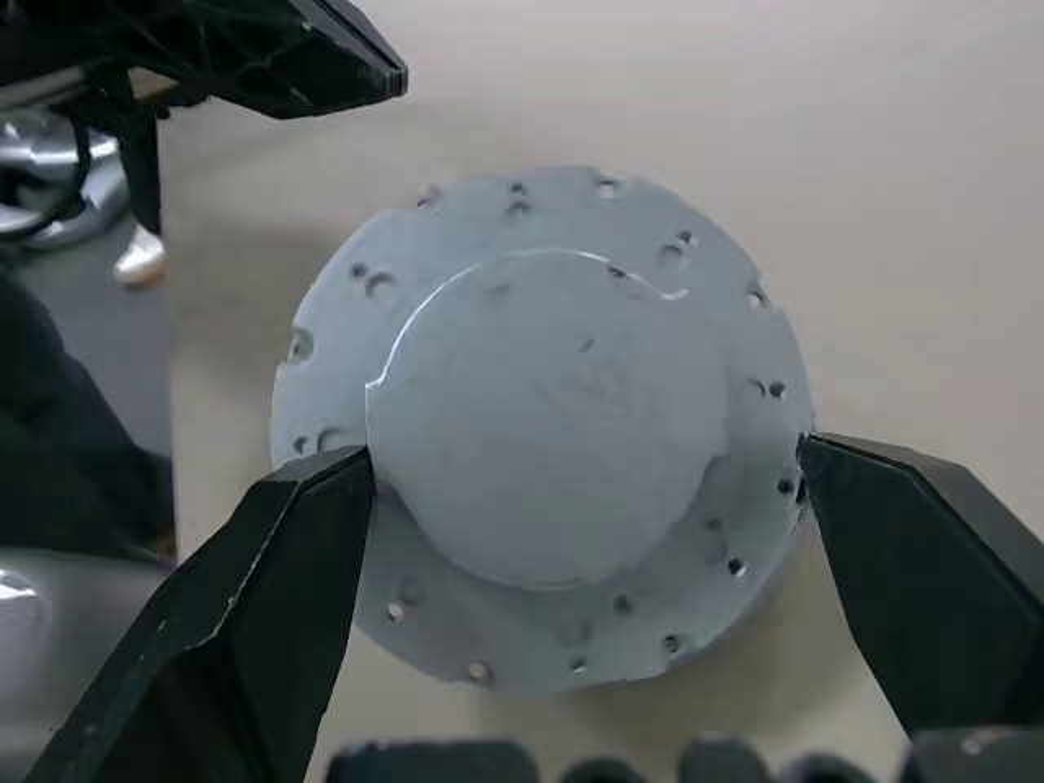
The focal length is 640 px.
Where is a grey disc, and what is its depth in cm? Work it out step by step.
Pixel: (563, 367)
Opposite edges: (429, 194), (672, 666)
Size in pixels = sqrt((672 - 429)**2 + (666 - 194)**2) = 531 px
Actual size ~ 8.1 cm
Distance = focal length * actual size / size in pixels = 640 * 8.1 / 531 = 9.8 cm
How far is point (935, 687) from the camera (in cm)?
6.8
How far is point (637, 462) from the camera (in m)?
0.09
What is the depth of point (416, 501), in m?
0.09
